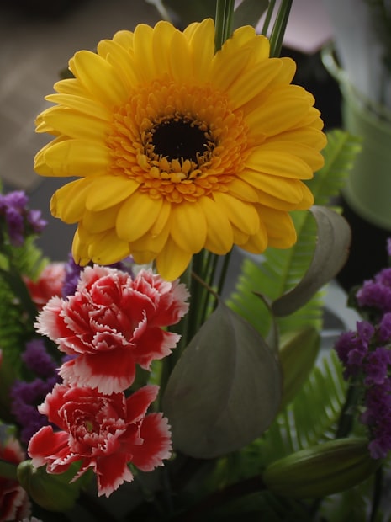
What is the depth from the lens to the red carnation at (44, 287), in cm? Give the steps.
Edge pixels: (28, 291), (65, 271)
Physical size across the line of sight ≈ 2.1 cm
Apparent size = sqrt((65 - 28)^2 + (291 - 271)^2) = 42 px
Focal length ≈ 810 px
Depth = focal length * physical size / apparent size = 810 * 2.1 / 42 = 40.5 cm
